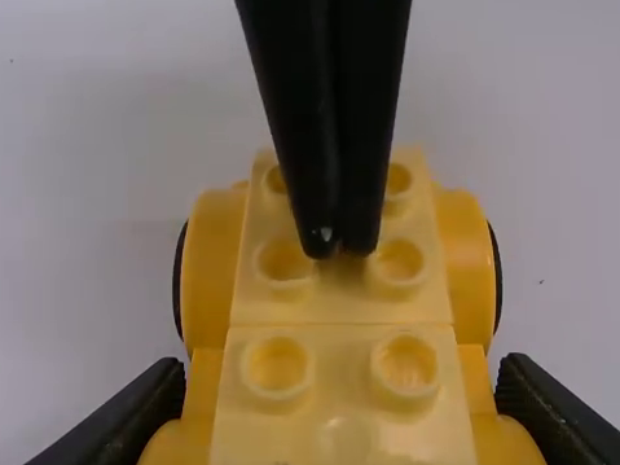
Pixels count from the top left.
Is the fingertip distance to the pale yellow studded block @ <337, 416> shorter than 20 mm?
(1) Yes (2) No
(2)

